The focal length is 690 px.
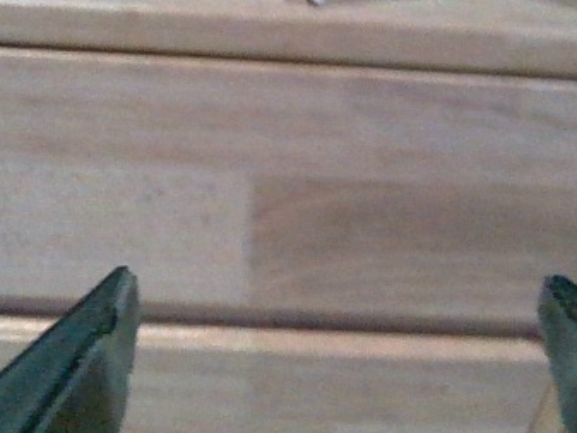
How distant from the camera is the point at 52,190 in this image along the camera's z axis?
0.286m

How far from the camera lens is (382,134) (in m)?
0.271

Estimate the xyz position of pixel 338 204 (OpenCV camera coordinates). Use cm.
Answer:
(2.1, -0.6, 29.2)

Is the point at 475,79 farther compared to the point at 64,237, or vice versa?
the point at 64,237

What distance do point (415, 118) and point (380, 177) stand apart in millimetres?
30

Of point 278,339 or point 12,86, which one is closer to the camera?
point 12,86

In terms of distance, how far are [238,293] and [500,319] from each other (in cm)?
12.8

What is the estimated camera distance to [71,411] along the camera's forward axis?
2.96 inches

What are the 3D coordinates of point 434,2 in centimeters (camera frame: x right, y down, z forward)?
(5.8, -8.5, 26.4)

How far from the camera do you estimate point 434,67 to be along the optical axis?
0.258 metres

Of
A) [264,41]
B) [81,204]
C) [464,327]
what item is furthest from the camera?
[464,327]

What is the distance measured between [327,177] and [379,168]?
0.021 metres

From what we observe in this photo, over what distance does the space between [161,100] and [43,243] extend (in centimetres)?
9.4

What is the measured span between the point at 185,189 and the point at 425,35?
0.115 meters

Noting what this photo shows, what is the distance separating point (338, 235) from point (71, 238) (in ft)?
0.387

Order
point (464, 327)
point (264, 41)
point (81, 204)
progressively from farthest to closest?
1. point (464, 327)
2. point (81, 204)
3. point (264, 41)

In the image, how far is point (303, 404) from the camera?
1.238 ft

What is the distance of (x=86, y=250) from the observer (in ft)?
1.008

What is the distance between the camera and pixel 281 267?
31.4 cm

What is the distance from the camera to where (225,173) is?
28.1 centimetres

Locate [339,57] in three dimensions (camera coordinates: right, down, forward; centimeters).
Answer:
(1.9, -6.0, 25.3)

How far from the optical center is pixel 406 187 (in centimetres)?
28.7

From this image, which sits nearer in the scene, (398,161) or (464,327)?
(398,161)
